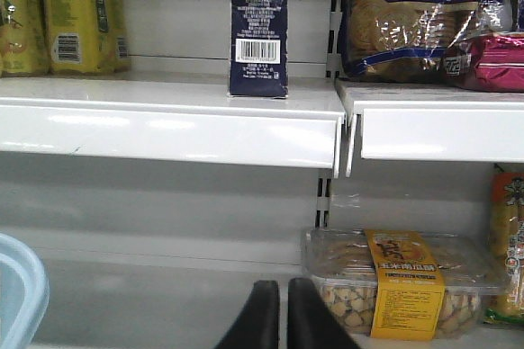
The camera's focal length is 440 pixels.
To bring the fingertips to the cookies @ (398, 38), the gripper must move 127 mm to the right, 61 mm up and 391 mm forward.
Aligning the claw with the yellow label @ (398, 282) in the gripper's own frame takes 134 mm to the right and 192 mm down.
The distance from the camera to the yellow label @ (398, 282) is 493 mm.
